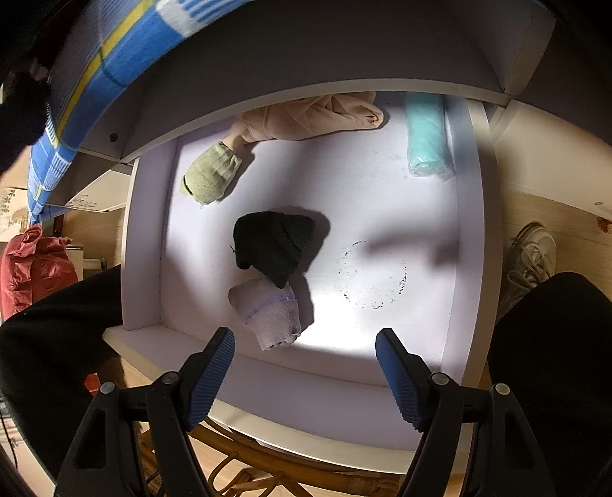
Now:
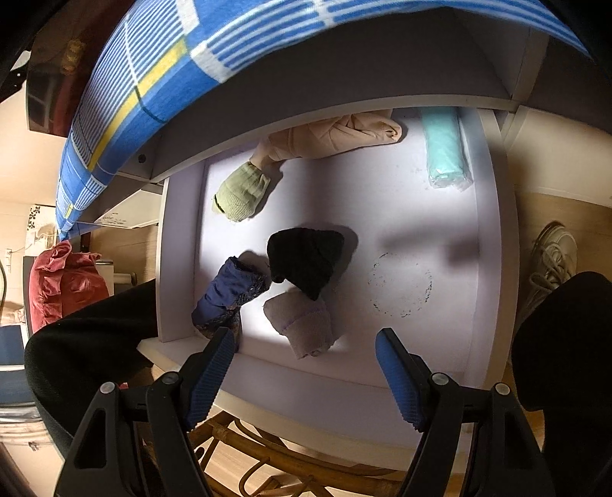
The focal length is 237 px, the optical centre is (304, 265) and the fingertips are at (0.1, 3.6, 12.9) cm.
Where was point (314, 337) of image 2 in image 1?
[281, 327]
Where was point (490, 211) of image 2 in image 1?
[472, 205]
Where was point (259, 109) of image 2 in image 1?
[235, 85]
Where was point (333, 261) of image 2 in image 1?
[303, 247]
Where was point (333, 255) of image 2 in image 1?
[302, 241]
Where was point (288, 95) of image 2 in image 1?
[266, 72]
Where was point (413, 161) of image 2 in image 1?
[393, 149]
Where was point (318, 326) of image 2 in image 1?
[285, 316]
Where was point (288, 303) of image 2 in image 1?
[253, 290]
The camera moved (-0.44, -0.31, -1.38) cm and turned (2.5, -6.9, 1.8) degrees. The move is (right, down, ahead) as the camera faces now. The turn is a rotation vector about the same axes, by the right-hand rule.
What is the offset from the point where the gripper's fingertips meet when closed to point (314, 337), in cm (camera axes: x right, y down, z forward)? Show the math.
Same point in image 1: (281, 327)
Lens distortion: small
Without the rotation = (281, 327) rotated by (-2.5, 6.9, -1.8) degrees = (312, 338)
Disparity in x = 312 - 314 = -2 px, too small to triangulate
Depth by eye ≈ 24.1 cm
Right of the camera ≈ 1.0 cm
Down from the camera ≈ 7.5 cm
From the fingertips = (right, down, depth) - fingertips = (1.0, 7.5, 24.1) - (0.1, 3.6, 12.9) = (0.9, 3.9, 11.2) cm
Between the fingers? no
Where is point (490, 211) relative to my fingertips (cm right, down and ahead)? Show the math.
Same point in image 1: (472, 205)
Lens distortion: too large to triangulate
Depth by eye ≈ 14.9 cm
Right of the camera ≈ 15.6 cm
Down from the camera ≈ -4.5 cm
From the fingertips = (right, down, depth) - fingertips = (15.6, -4.5, 14.9) - (0.1, 3.6, 12.9) = (15.5, -8.1, 2.0) cm
Between the fingers? no
